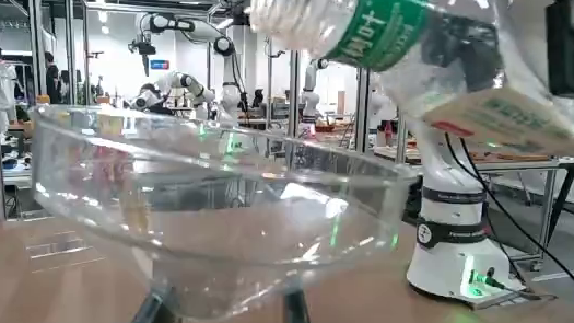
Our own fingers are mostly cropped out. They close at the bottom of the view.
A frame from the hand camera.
left-right and up-down from the gripper axis to the funnel near (230, 216) (m) ... right by 0.003 / up by 0.045
